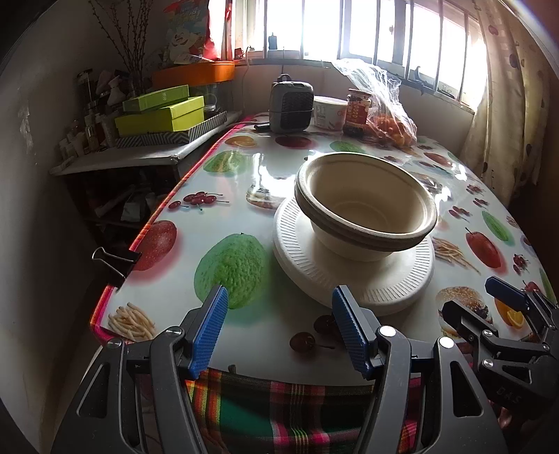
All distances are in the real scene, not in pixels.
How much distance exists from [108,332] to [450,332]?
0.325m

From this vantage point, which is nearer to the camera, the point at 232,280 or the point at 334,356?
the point at 334,356

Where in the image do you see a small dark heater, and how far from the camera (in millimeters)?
(292, 103), 433 millimeters

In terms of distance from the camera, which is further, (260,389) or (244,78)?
(244,78)

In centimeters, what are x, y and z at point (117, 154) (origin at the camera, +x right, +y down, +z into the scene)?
(-49.0, -24.5, 48.7)

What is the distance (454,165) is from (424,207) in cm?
52.6

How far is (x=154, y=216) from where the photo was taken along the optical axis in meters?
0.258

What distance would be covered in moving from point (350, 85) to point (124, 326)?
0.915m

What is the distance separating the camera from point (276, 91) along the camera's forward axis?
408 mm

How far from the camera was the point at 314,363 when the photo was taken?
0.137 m

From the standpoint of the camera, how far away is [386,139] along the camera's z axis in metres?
0.506

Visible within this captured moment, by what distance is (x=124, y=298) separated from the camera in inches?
6.59

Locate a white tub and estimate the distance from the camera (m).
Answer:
(330, 112), 0.512 m

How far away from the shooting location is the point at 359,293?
0.519 feet

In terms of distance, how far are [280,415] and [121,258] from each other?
0.226m

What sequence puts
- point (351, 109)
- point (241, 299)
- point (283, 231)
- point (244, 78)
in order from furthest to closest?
point (244, 78) > point (351, 109) > point (283, 231) > point (241, 299)

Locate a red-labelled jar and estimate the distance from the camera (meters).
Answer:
[357,114], 0.473 meters

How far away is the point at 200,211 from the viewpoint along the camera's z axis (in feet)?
0.867

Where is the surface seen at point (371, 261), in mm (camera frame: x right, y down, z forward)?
(85, 24, 181)

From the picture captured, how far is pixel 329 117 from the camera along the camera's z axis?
1.721 ft
